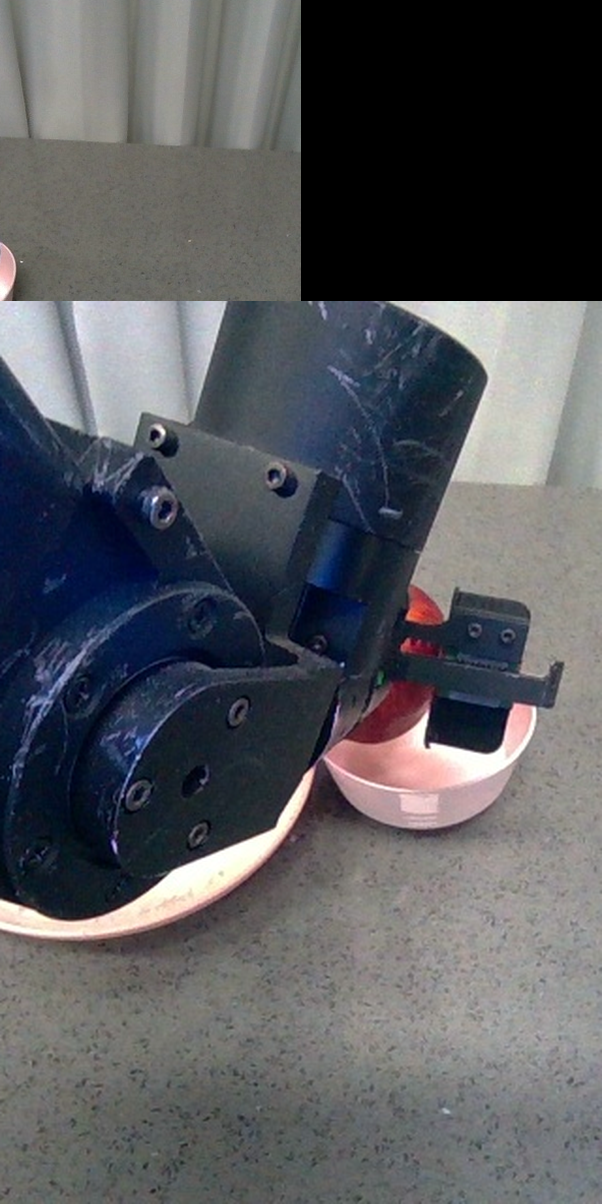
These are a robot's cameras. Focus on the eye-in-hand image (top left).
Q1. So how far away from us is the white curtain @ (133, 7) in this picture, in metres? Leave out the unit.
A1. 0.622

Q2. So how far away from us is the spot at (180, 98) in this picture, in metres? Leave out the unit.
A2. 0.674

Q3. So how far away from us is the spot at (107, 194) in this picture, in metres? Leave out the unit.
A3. 0.583

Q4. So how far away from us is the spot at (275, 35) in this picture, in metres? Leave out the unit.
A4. 0.622

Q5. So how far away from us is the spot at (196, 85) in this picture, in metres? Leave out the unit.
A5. 0.675

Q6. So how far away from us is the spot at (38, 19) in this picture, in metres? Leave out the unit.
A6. 0.603

